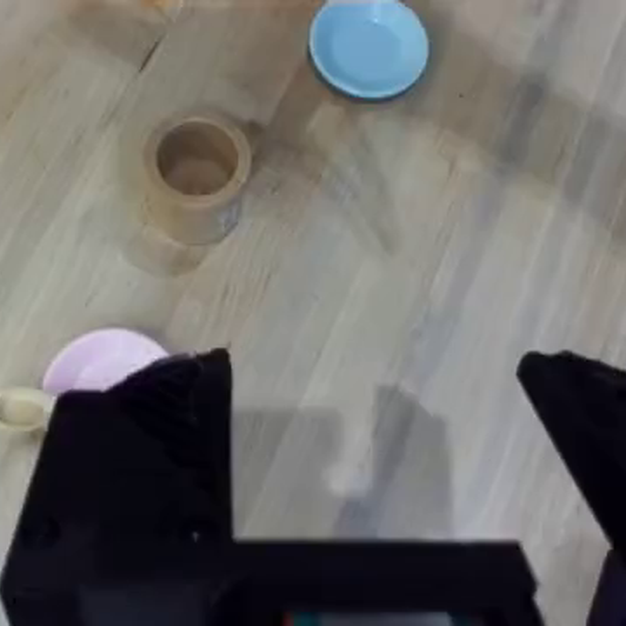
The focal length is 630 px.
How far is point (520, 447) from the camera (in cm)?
37.4
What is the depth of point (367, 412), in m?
0.372
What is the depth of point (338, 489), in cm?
36.2
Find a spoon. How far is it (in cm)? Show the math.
Location: (21, 409)
Edges: (23, 388), (23, 432)
Span in the image = 432 − 388 = 44 px
Physical span ≈ 2.4 cm
Distance from the camera = focal length × physical span / span in the image = 630 × 2.4 / 44 = 34.4 cm
